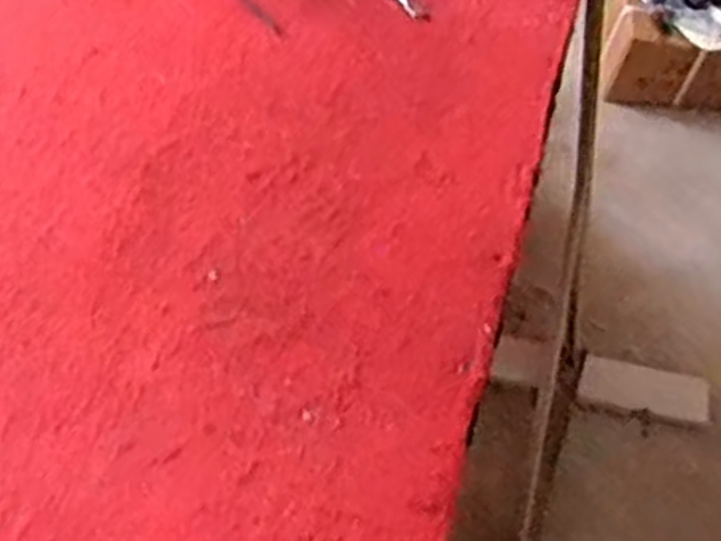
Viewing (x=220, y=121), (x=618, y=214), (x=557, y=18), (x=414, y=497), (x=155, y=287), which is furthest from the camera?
(x=618, y=214)

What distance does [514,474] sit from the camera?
161.9 centimetres

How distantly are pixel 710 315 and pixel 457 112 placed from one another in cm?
120.0

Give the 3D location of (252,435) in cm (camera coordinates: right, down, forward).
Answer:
(-9.0, 13.7, 74.3)

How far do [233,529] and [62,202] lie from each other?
0.376m

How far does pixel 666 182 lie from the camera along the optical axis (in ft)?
7.190

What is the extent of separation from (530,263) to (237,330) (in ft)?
3.937

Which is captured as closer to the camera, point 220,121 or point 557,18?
point 220,121

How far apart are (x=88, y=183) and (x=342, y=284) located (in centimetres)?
27.5

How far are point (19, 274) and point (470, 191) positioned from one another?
1.465ft

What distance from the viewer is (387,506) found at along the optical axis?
727 mm

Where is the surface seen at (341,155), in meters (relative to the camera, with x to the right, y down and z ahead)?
(-0.023, -0.115, 0.955)

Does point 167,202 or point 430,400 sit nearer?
point 430,400

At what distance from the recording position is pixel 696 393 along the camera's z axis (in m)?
1.873

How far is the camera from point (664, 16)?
2.297m

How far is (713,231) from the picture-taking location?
7.079ft

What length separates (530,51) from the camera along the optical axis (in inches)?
42.09

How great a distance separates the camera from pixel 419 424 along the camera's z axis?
777 millimetres

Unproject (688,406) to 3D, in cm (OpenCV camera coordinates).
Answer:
(62.2, 26.8, 184.4)

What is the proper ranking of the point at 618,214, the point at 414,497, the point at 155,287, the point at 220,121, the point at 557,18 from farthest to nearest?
the point at 618,214 > the point at 557,18 > the point at 220,121 > the point at 155,287 > the point at 414,497

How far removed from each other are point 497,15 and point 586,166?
0.453 metres

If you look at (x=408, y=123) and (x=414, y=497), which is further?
(x=408, y=123)

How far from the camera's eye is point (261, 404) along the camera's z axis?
0.762 meters
